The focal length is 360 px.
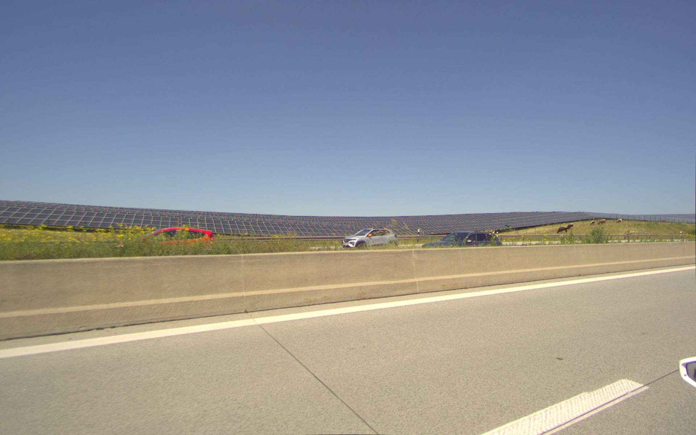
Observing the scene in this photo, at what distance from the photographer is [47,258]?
463 centimetres

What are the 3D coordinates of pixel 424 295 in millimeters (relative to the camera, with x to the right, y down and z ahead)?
(1453, 1426, 7013)

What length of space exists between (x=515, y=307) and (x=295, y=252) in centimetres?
400

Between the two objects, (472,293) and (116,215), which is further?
(116,215)

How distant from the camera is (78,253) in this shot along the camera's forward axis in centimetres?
518

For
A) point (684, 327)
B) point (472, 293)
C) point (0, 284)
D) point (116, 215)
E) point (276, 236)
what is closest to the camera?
point (0, 284)

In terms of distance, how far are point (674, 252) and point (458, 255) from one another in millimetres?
12709

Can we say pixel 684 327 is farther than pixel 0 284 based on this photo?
Yes

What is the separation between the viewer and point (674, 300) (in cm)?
704

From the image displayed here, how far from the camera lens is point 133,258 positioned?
509cm

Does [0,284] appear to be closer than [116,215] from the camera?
Yes

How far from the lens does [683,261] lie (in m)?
14.3

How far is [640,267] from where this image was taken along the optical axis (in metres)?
12.3

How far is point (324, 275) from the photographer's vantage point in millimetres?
6554

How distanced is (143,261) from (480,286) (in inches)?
262

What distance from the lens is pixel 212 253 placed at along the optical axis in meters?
5.71

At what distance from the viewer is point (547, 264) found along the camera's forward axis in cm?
1015

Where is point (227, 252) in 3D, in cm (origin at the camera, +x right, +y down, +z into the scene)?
(-205, 52, 594)

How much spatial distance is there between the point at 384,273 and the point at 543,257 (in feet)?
18.5

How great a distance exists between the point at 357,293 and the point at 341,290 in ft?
1.17

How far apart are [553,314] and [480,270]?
2.87 meters

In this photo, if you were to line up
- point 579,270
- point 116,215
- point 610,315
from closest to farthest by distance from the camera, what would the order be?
point 610,315, point 579,270, point 116,215

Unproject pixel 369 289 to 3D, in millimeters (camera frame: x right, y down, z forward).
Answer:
(378, 1315, 7013)
